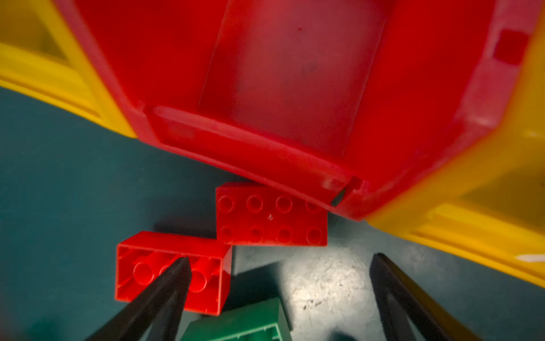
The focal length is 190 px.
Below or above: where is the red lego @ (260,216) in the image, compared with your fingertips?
above

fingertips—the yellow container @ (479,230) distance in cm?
8.8

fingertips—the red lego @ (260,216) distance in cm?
2.5

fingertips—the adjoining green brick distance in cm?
4.1

